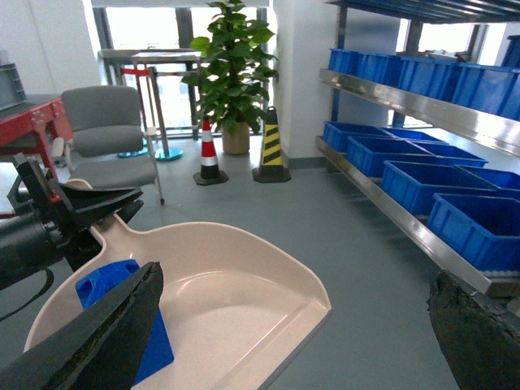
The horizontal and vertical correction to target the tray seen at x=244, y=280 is 32 mm left and 159 mm down.
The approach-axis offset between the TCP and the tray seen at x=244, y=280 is 164 mm.
